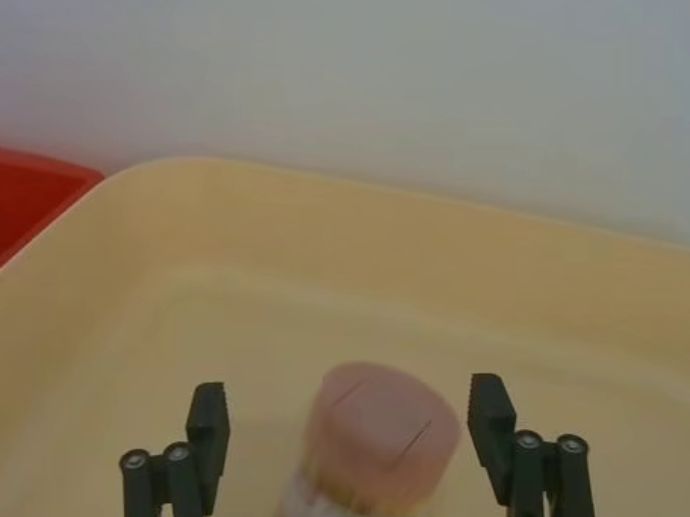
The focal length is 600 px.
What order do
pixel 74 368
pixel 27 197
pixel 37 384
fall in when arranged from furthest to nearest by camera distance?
pixel 27 197 > pixel 74 368 > pixel 37 384

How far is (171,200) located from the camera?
32.9cm

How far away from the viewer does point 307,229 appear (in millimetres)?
327

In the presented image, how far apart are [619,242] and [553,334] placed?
0.063 metres

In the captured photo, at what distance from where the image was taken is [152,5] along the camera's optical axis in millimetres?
304

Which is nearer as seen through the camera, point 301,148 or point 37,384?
point 37,384

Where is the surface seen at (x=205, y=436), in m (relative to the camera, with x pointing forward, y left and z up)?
(0.151, 0.036, -0.046)

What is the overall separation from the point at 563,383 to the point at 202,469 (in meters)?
0.224

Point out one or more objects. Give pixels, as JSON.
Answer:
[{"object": "pink-lidded jar", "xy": [376, 445]}]

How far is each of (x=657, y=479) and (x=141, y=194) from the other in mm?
292

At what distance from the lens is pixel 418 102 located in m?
0.295

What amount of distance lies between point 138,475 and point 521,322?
235mm

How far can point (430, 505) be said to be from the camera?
25.8 centimetres

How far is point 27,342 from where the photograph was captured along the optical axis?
26.1cm

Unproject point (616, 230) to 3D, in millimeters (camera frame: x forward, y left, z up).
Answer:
(306, -138, 14)

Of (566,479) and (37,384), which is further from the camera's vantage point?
(37,384)

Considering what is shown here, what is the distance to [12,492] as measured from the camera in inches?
9.68

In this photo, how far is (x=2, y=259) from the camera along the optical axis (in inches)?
9.91
